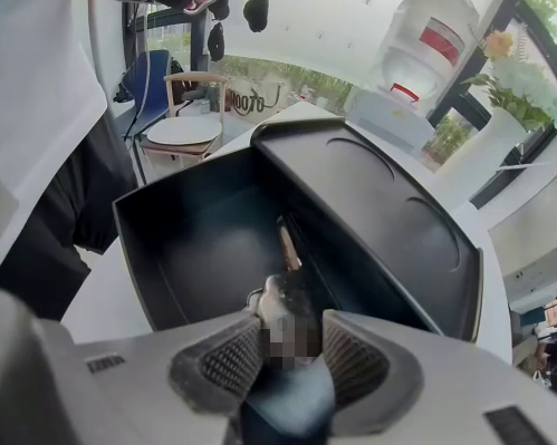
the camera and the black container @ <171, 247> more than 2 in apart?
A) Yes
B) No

A

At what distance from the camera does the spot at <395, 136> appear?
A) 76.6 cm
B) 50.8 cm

B

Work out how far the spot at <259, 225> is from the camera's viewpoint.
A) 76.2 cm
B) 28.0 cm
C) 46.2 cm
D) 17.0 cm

D

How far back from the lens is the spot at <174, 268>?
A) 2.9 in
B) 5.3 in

B

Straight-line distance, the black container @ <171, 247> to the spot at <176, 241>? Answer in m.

0.007 m

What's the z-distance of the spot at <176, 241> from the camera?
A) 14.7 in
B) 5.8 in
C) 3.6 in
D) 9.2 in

B

